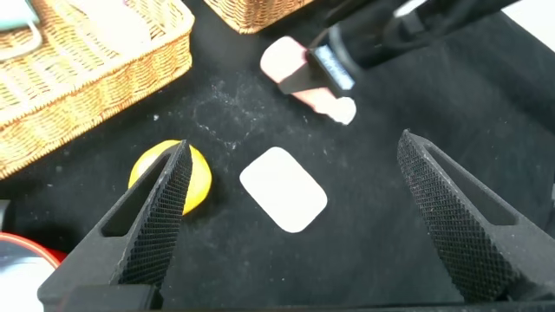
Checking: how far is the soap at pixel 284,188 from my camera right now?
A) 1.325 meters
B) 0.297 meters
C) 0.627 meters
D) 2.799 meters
B
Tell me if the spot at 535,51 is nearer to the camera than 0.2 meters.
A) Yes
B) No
B
